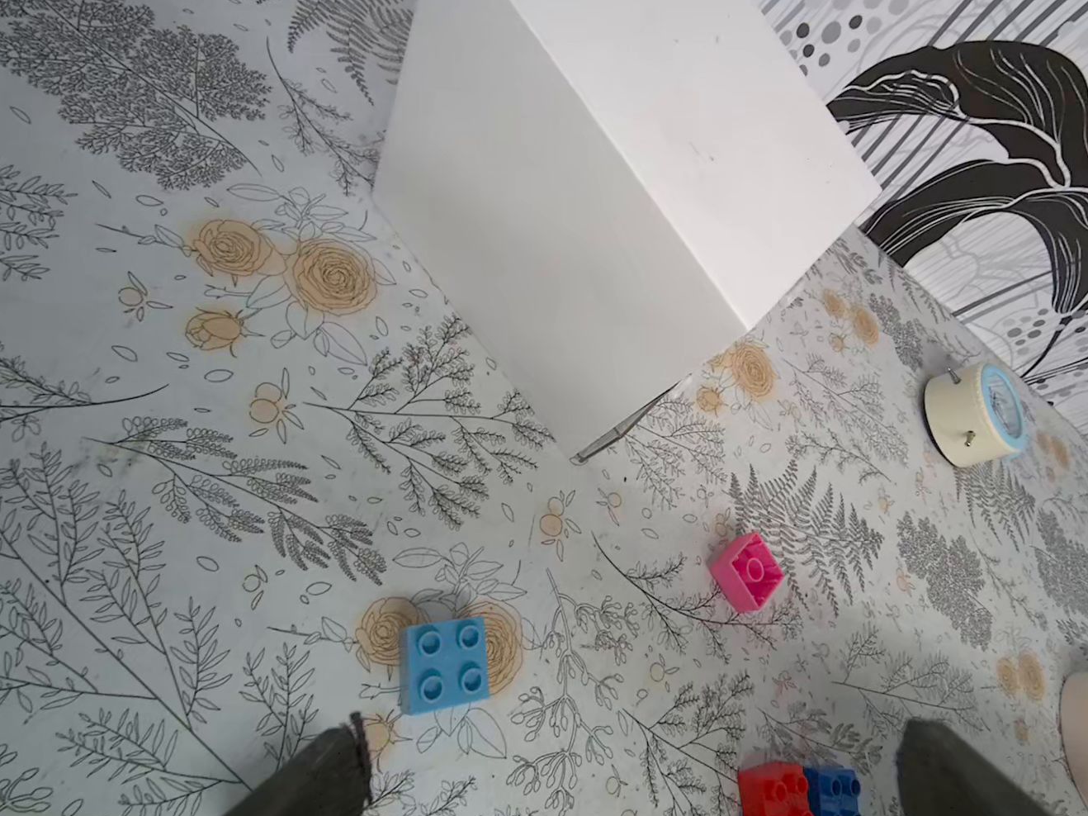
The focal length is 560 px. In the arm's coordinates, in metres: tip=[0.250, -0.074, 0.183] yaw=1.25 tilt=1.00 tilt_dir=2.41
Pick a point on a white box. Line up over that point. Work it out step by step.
White box: at (622, 175)
Spot straight below the gripper: (412, 718)
Offset right in the picture ~ 0.019 m
Offset up in the picture ~ 0.162 m
Picture right, in the arm's axes = (cos(yaw), sin(yaw)) = (cos(1.25), sin(1.25)) = (0.315, 0.949)
Picture up, in the arm's axes = (-sin(yaw), cos(yaw)) = (-0.949, 0.315)
Move = offset right * picture right + offset up * picture up = 0.019 * (0.315, 0.949) + 0.162 * (-0.949, 0.315) = (-0.148, 0.069) m
New position = tip + move = (0.250, -0.074) + (-0.148, 0.069) = (0.102, -0.005) m
Length of the move = sqrt((-0.148)**2 + 0.069**2) = 0.163 m
Lined up to begin with (within 0.02 m)? 0.163 >= 0.02, so no
